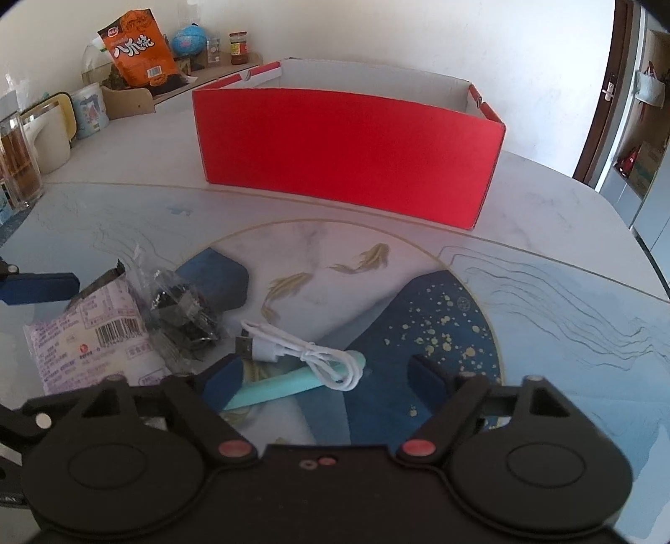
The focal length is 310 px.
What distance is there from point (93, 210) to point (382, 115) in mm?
339

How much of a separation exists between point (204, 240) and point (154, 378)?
0.462 feet

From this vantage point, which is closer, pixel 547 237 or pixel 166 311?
pixel 166 311

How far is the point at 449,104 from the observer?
0.352 metres

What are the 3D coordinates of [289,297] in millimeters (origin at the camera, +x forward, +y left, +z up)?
(212, 27, -7)

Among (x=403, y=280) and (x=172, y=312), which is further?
(x=403, y=280)

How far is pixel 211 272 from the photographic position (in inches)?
8.92

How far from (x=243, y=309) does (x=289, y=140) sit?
0.503 feet

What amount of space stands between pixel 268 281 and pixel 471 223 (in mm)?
188

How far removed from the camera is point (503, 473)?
1.74 inches

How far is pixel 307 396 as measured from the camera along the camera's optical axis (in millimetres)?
164

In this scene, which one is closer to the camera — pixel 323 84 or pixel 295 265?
pixel 295 265

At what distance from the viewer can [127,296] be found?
0.503ft

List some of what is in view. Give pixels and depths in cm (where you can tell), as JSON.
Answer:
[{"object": "coiled white cable", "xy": [306, 353]}, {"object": "dark blue block", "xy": [217, 278], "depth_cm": 22.2}, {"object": "open red box", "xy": [347, 158], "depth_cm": 25.3}, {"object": "painted table", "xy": [544, 293], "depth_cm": 22.3}, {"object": "orange snack bag", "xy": [140, 51], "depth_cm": 49.3}, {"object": "mint-green stick", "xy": [276, 387], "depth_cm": 16.0}]

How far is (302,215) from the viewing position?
0.276m

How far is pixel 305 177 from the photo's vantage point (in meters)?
0.279

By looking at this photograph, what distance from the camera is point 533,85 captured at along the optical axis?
749 mm

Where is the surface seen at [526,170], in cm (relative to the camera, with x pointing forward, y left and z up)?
(39.2, -30.8, 18.3)
